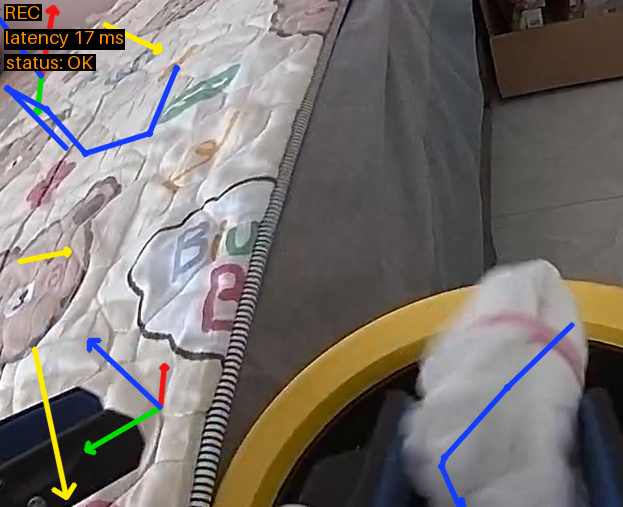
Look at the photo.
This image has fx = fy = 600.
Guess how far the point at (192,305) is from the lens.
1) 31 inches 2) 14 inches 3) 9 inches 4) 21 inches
2)

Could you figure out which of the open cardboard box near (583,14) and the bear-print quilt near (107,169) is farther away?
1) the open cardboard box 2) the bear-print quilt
1)

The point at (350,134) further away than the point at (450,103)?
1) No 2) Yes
1)

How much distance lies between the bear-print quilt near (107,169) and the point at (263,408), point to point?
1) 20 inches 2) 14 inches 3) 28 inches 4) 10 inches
2)

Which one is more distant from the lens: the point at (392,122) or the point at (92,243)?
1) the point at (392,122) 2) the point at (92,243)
1)

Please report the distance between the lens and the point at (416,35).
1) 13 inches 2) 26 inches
2)

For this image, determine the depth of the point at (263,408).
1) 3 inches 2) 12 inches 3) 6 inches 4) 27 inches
2)

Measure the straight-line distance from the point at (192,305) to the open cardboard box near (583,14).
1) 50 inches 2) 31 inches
1)

